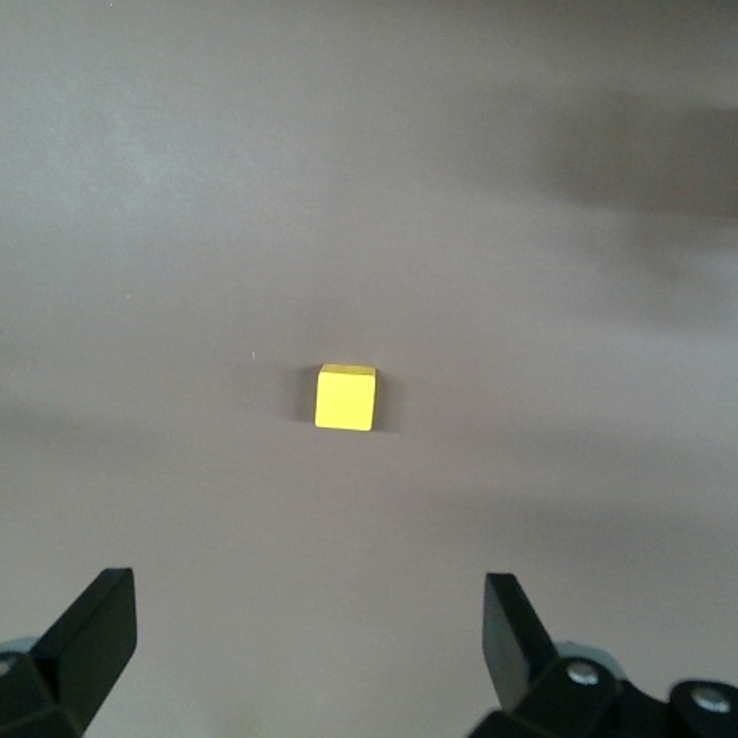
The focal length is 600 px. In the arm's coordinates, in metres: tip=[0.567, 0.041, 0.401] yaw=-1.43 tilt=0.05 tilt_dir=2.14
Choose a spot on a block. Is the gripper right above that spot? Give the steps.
Block: pixel (346, 397)
Going straight down, the gripper lands at: (358, 384)
Gap right in the image ≈ -0.011 m
Gap up in the image ≈ -0.012 m
Image right, in the arm's axes = (cos(yaw), sin(yaw)) = (cos(-1.43), sin(-1.43)) = (0.140, -0.990)
Image up, in the arm's axes = (-sin(yaw), cos(yaw)) = (0.990, 0.140)
Move = gap right · image right + gap up · image up = -0.011 · (0.140, -0.990) + (-0.012) · (0.990, 0.140) = (-0.013, 0.009) m
Target = tip + move = (0.567, 0.041) + (-0.013, 0.009) = (0.554, 0.050) m
Length of the move = √((-0.013)² + 0.009²) = 0.016 m
Lined up (within 0.02 m)? 0.016 < 0.02, so yes
